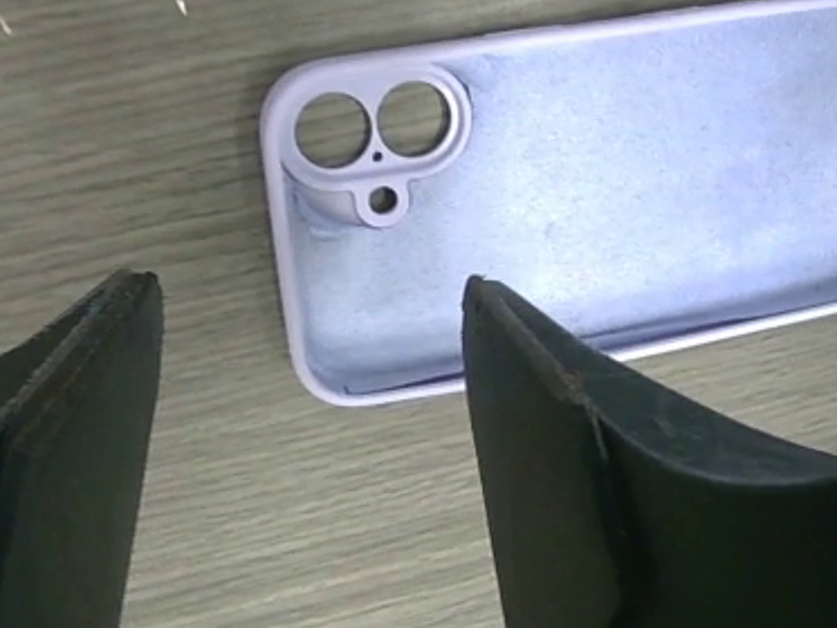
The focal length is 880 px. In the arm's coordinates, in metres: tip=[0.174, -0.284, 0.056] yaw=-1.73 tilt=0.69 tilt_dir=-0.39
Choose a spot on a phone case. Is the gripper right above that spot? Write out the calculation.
Phone case: pixel (678, 178)
Spot straight below the gripper: (275, 240)
Error right in the picture ~ 0.093 m
Error up in the picture ~ 0.011 m
Picture right, in the arm's axes = (cos(yaw), sin(yaw)) = (cos(-1.73), sin(-1.73)) = (-0.159, -0.987)
Picture up, in the arm's axes = (-sin(yaw), cos(yaw)) = (0.987, -0.159)
Move = error right * picture right + error up * picture up = 0.093 * (-0.159, -0.987) + 0.011 * (0.987, -0.159) = (-0.004, -0.094) m
Goal = tip + move = (0.174, -0.284) + (-0.004, -0.094) = (0.170, -0.378) m
Distance to move = sqrt((-0.004)**2 + (-0.094)**2) = 0.094 m
Lined up (within 0.02 m)? 0.094 >= 0.02, so no
